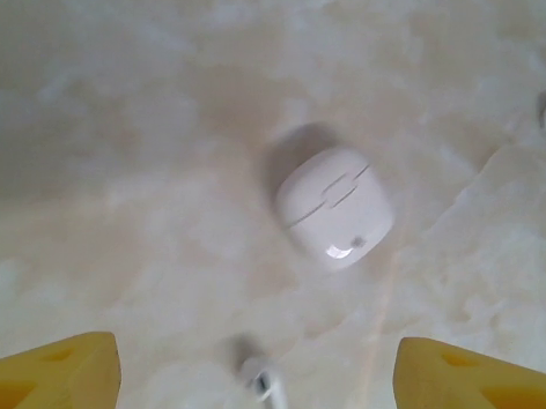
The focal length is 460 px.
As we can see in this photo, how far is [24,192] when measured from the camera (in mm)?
162

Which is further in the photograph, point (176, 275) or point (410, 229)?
point (410, 229)

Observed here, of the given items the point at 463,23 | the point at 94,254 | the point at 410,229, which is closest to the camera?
the point at 94,254

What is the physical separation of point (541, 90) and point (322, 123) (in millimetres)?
141

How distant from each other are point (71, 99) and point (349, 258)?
4.95 inches

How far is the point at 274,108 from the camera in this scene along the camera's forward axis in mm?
200

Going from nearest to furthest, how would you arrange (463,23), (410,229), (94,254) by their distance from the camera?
1. (94,254)
2. (410,229)
3. (463,23)

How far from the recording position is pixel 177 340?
0.176m

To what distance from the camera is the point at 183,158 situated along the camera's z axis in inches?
7.23

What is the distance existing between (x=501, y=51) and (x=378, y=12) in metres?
0.078

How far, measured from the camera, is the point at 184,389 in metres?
0.175

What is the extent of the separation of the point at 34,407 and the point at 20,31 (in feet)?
0.506

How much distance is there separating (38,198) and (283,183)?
0.094 m

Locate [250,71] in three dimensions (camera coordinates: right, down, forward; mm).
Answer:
(-10, -59, 198)

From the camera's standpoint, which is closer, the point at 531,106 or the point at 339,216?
the point at 339,216

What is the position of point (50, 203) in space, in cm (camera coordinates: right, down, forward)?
(-8.3, 0.0, 16.5)

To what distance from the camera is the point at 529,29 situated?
0.260m

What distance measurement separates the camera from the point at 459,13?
0.243 meters

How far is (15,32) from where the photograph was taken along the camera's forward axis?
0.166 m

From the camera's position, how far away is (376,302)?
0.208 meters

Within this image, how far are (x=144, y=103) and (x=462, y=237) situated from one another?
6.43 inches

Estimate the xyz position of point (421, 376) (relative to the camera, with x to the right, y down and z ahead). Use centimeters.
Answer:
(2.6, 3.0, 8.2)

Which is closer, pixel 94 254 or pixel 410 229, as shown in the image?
pixel 94 254
